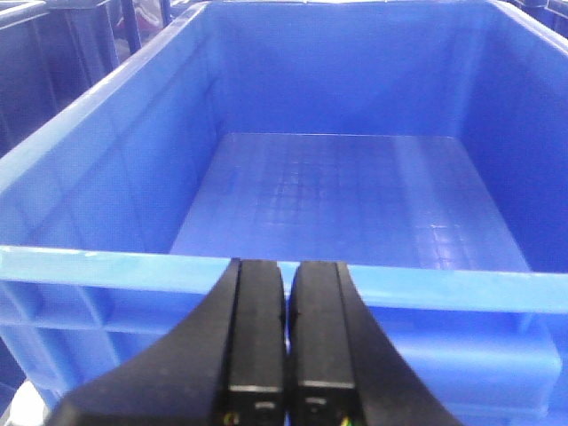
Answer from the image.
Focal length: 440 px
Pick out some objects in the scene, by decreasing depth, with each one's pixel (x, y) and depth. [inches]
blue plastic bin: [77, 39], 23.5 in
blue plastic bin: [27, 96], 21.3 in
blue plastic bin: [419, 146], 20.4 in

